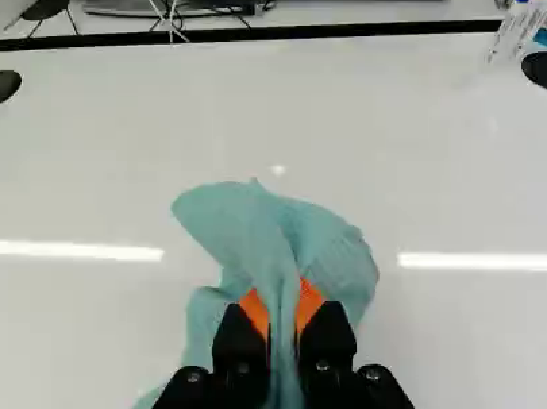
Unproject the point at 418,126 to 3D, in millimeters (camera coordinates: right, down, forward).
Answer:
(184, -98, 419)

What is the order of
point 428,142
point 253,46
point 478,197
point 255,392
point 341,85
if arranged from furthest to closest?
point 253,46
point 341,85
point 428,142
point 478,197
point 255,392

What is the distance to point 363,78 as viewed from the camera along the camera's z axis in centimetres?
47.3

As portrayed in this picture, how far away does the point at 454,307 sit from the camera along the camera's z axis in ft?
0.952

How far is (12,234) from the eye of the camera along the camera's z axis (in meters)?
0.366

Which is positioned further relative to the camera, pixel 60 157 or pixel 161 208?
pixel 60 157

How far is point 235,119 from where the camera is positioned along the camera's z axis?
0.444m

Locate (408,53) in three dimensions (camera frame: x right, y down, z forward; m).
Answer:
(0.201, -0.223, 0.499)

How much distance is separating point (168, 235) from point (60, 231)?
12.6 centimetres

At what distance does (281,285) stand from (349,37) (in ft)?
1.747

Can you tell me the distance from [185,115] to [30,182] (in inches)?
8.26

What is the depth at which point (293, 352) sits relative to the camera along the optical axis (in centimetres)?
12.0

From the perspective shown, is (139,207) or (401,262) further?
(139,207)

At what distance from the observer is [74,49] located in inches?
22.03

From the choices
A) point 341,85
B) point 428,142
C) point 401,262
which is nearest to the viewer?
point 401,262

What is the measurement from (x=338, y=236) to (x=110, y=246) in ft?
0.911

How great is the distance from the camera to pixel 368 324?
0.938 feet

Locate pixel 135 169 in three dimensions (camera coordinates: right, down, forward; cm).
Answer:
(-16.9, -4.2, 40.7)

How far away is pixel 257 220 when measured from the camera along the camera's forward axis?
0.162 m

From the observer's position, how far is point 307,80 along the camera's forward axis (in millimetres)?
477

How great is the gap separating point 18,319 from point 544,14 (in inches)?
27.40

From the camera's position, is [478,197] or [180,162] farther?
[180,162]

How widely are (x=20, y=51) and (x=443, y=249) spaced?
710mm
